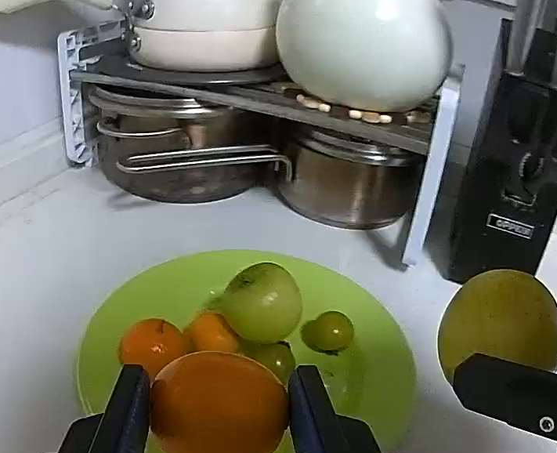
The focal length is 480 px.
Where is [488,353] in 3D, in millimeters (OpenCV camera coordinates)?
(73, 42, 151)

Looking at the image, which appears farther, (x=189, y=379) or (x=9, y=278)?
(x=9, y=278)

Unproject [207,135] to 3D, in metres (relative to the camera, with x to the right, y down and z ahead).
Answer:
(-0.067, -0.088, 0.451)

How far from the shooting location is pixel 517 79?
1.028ft

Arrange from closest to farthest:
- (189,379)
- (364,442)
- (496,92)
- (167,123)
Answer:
1. (364,442)
2. (189,379)
3. (496,92)
4. (167,123)

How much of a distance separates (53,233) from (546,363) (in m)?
0.419

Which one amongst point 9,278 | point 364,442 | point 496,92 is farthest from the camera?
point 9,278

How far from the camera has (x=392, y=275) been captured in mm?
426

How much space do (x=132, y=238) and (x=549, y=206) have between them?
14.86 inches

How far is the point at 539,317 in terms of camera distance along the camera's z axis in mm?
149

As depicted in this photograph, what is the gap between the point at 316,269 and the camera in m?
0.386

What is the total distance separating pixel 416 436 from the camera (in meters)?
0.280

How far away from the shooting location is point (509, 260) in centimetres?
39.5

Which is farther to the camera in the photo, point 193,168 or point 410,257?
point 193,168

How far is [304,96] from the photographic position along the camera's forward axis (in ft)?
1.344

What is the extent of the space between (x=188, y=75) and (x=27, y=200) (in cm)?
22.3

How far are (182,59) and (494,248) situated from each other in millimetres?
332

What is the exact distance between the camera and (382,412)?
0.276 metres

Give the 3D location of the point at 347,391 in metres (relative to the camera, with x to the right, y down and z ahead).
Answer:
(0.047, 0.106, 0.300)

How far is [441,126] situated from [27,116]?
42.5 cm

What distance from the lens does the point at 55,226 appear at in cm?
43.7

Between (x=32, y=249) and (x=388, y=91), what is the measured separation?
1.117 feet
